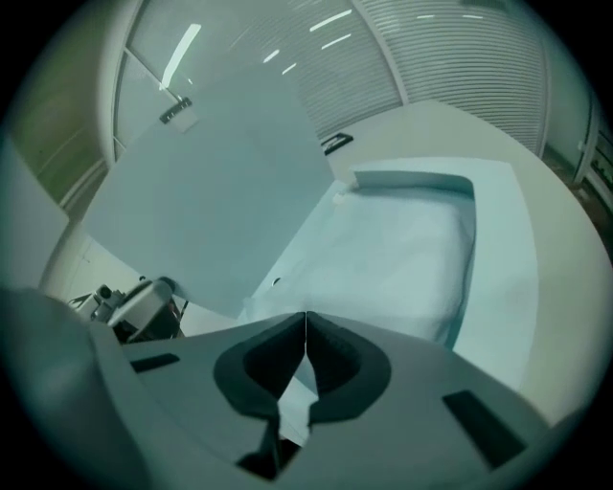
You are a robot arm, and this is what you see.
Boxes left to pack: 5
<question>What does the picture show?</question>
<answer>A gripper with dark jaws is in front of an open, pale box with white material inside, in a room with glass partitions.</answer>
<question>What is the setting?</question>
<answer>It is an indoor room with glass partitions and a pale tabletop.</answer>
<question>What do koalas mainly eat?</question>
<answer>Eucalyptus leaves</answer>
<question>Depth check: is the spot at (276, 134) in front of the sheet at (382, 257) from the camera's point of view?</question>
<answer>No.</answer>
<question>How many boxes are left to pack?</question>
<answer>5 boxes</answer>
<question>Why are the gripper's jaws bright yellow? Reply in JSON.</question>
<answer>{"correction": "The gripper's jaws are not yellow; they are black."}</answer>
